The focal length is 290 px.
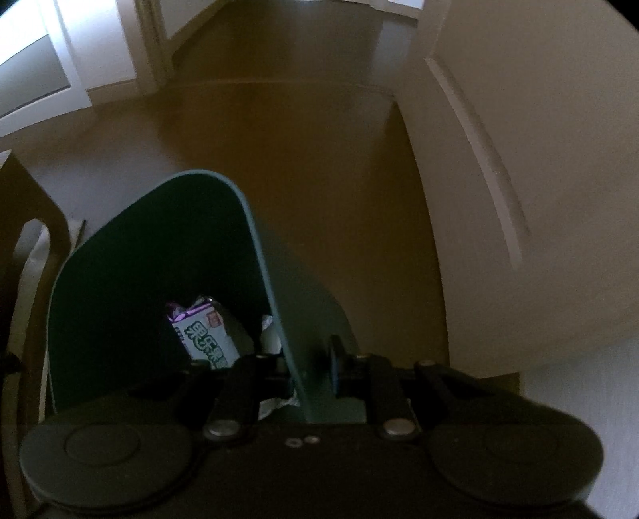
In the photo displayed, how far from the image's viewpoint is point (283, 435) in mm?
57

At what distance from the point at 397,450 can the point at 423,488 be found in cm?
1.1

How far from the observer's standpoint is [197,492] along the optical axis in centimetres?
3.9

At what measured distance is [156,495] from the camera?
0.035 metres

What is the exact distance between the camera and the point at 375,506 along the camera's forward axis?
38 millimetres

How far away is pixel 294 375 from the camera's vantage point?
10.0 centimetres

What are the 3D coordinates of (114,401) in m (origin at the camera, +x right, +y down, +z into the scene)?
(-0.051, 0.033, 0.059)

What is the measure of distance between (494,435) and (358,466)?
32 mm

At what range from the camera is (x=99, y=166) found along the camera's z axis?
0.470 metres

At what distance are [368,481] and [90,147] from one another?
75.4 cm

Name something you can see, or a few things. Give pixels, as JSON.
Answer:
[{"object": "brown floor", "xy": [320, 168]}, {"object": "dark-green bin", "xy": [280, 319]}]

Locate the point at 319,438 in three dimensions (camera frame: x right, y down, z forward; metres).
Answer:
(0.002, 0.035, 0.056)

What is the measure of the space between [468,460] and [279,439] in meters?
0.039

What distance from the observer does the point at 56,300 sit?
16.0 centimetres

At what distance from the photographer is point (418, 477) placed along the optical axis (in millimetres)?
43
